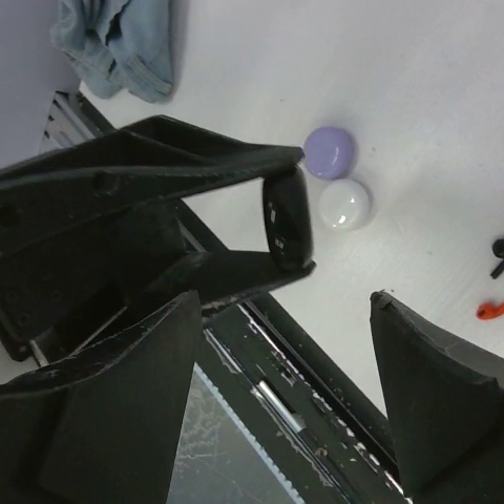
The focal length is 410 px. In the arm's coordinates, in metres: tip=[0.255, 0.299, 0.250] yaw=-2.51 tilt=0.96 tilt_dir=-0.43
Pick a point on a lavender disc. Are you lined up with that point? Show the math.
Lavender disc: pixel (329, 151)
Spot straight below the gripper: (446, 251)
Gap right in the picture ≈ -0.101 m
Gap up in the picture ≈ 0.089 m
Picture right, in the arm's axes = (cos(yaw), sin(yaw)) = (cos(-2.51), sin(-2.51)) = (-0.807, -0.590)
Picture up, in the arm's axes = (-sin(yaw), cos(yaw)) = (0.590, -0.807)
Move = gap right × picture right + gap up × picture up = -0.101 × (-0.807, -0.590) + 0.089 × (0.590, -0.807) = (0.134, -0.012) m
Target = tip + move = (0.255, 0.299) + (0.134, -0.012) = (0.389, 0.287) m
Length of the move = √(0.134² + (-0.012)²) = 0.135 m
Lined up (within 0.02 m)? 0.135 ≥ 0.02, so no
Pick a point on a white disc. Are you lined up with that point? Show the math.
White disc: pixel (344, 204)
Spot straight below the gripper: (446, 251)
Gap right in the picture ≈ -0.085 m
Gap up in the picture ≈ 0.041 m
Picture right, in the arm's axes = (cos(yaw), sin(yaw)) = (cos(-2.51), sin(-2.51)) = (-0.807, -0.590)
Picture up, in the arm's axes = (-sin(yaw), cos(yaw)) = (0.590, -0.807)
Move = gap right × picture right + gap up × picture up = -0.085 × (-0.807, -0.590) + 0.041 × (0.590, -0.807) = (0.093, 0.017) m
Target = tip + move = (0.255, 0.299) + (0.093, 0.017) = (0.348, 0.316) m
Length of the move = √(0.093² + 0.017²) = 0.095 m
Lined up (within 0.02 m)? 0.095 ≥ 0.02, so no
